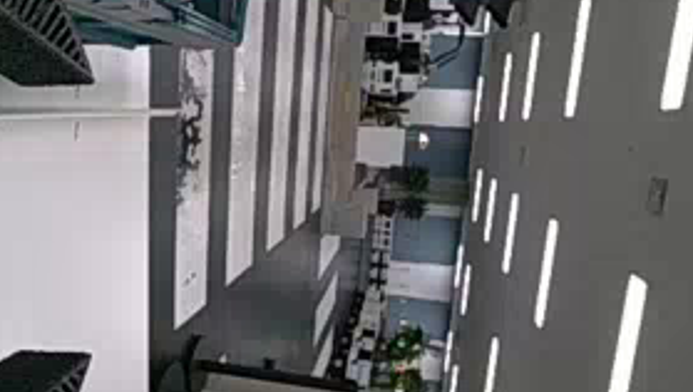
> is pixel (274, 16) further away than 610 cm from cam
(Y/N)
N
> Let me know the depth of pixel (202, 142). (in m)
2.677 m
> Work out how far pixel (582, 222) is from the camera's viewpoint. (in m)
5.387 m
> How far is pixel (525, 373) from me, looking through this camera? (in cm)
673.4 cm
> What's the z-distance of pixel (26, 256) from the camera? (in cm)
41.2 cm
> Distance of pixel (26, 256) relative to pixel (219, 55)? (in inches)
100.9 in
